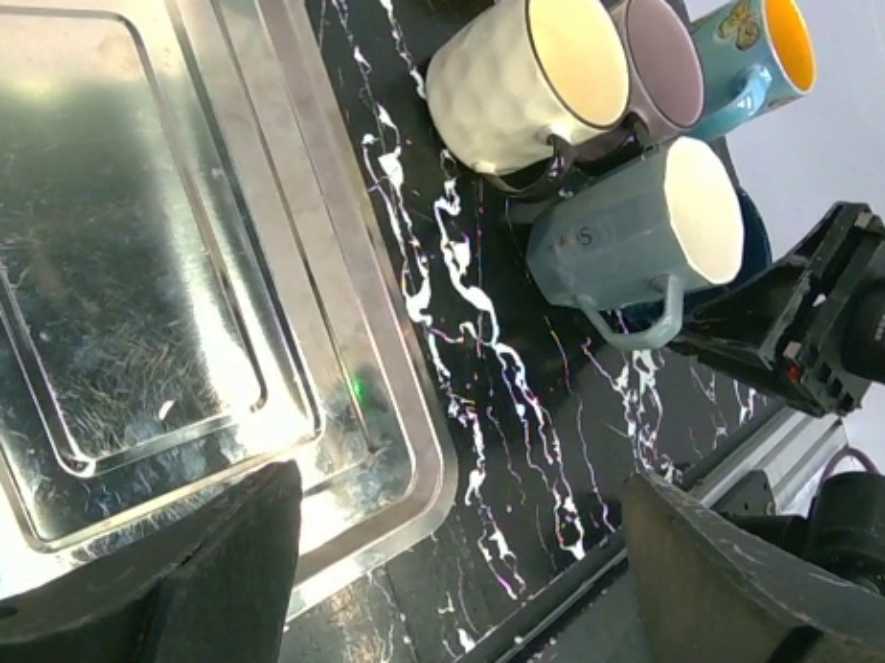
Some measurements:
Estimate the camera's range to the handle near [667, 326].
39.0 cm
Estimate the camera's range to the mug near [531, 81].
37.3 cm
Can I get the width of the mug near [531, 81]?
11.4 cm
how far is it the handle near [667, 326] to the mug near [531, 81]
14.2 cm
